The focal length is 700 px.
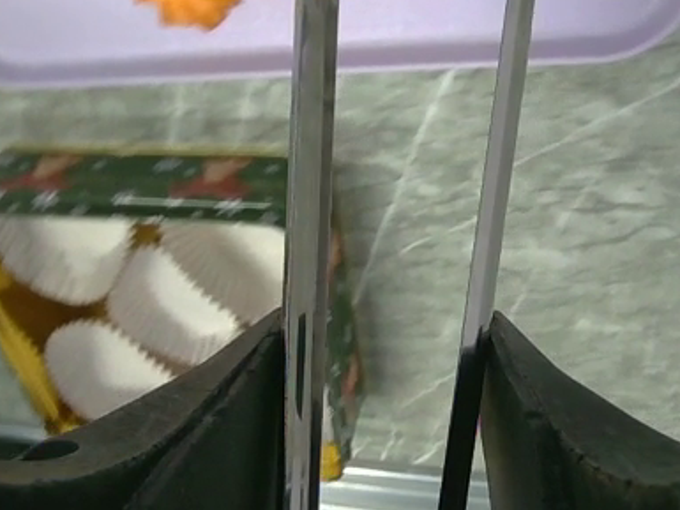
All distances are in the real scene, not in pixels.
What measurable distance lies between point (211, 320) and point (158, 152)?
8.5 cm

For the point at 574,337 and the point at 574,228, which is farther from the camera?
the point at 574,337

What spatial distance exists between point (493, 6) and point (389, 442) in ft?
0.904

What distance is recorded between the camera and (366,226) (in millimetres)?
329

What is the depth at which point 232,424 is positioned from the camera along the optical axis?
9.8cm

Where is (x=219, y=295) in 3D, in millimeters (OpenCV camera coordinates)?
(-55, 19, 331)

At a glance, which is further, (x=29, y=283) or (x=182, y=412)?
(x=29, y=283)

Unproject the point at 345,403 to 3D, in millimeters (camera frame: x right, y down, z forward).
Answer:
(3, 74, 352)

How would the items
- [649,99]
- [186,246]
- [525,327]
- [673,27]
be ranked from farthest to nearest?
[525,327], [186,246], [649,99], [673,27]

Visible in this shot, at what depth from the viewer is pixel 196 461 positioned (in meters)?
0.083

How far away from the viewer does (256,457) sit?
112 millimetres

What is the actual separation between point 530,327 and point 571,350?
0.026 m

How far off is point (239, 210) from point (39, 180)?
0.098 m

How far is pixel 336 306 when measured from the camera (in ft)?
1.099

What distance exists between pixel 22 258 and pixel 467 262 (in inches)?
8.61

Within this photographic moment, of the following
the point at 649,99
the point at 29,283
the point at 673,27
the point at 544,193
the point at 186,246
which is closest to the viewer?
the point at 673,27

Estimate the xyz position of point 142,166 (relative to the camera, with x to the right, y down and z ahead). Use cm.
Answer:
(-8.7, -3.9, 31.7)

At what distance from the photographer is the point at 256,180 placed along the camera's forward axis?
11.64 inches

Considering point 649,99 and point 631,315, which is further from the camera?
point 631,315

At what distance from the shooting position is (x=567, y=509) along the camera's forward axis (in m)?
0.059

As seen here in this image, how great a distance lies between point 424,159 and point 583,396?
0.705 ft

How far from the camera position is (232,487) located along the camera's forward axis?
0.322 feet

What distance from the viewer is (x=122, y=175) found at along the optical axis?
312mm
